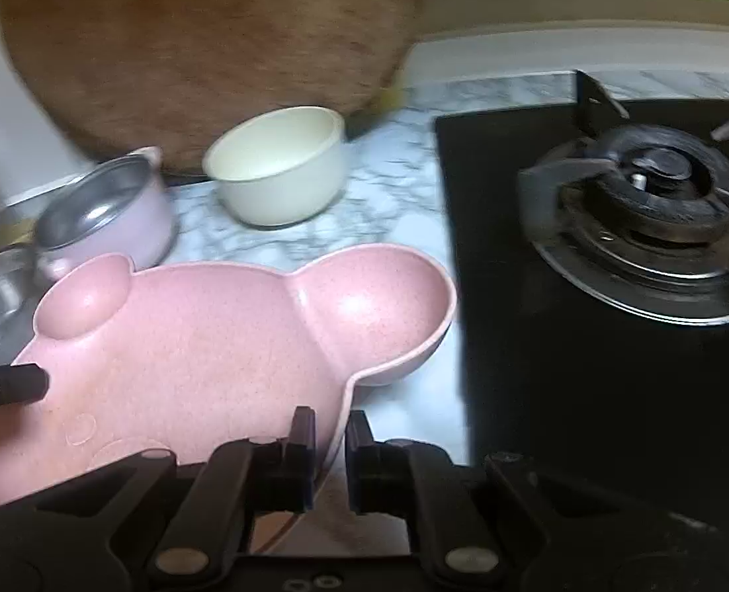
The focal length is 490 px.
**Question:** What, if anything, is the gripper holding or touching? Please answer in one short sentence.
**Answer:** It has the edge of the pink animal-shaped plate between its fingers.

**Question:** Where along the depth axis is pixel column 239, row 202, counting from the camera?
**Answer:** 14.5 inches

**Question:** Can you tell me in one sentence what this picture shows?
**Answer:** A black gripper is at a pink animal-shaped plate on a marble-patterned kitchen counter, with a cream bowl, a pink cup-like container with a metal interior and a round wooden board behind it, and a black gas hob to the right.

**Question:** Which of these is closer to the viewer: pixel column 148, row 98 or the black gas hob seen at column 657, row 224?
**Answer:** the black gas hob seen at column 657, row 224

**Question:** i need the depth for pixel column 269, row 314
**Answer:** 8.1 inches

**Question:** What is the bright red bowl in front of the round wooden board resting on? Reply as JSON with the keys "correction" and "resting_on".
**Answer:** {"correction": "The bowl is cream-coloured, not bright red.", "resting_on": "marble-patterned counter"}

